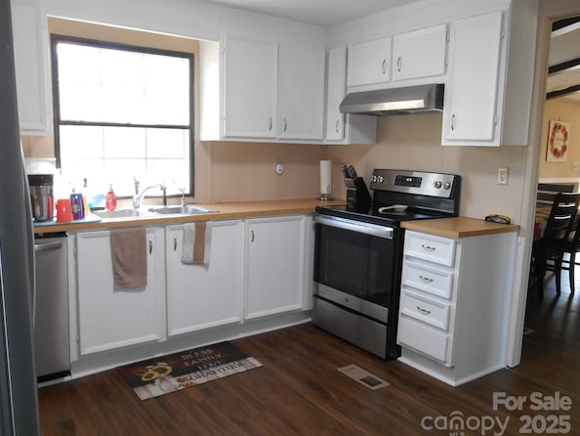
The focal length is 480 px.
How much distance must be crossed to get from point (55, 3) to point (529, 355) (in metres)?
3.78

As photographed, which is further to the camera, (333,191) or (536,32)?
(333,191)

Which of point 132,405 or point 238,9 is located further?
point 238,9

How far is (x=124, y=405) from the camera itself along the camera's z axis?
257cm

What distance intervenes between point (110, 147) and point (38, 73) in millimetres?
746

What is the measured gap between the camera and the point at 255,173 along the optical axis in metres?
4.08

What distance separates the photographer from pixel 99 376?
2.88m

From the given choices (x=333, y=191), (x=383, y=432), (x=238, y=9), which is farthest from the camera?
(x=333, y=191)

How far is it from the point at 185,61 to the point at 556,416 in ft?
11.0

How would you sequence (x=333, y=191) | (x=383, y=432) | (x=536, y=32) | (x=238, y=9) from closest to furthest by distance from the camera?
(x=383, y=432) < (x=536, y=32) < (x=238, y=9) < (x=333, y=191)

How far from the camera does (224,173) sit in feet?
12.8

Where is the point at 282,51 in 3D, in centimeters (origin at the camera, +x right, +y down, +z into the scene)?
(-6, -129, 373)

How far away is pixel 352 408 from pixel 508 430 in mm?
787

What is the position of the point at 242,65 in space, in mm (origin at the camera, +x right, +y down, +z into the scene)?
(-350, -1127, 3546)

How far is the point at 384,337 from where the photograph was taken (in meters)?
3.19

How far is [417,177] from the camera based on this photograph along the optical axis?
361 centimetres

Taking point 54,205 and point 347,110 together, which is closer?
point 54,205

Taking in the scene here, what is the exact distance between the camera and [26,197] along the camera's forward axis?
0.97 meters

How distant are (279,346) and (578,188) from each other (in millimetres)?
6108

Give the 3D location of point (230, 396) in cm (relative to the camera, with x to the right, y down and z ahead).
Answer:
(-33, 100, 270)

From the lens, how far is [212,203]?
150 inches

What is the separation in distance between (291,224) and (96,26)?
1.91m

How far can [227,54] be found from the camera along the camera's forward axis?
136 inches
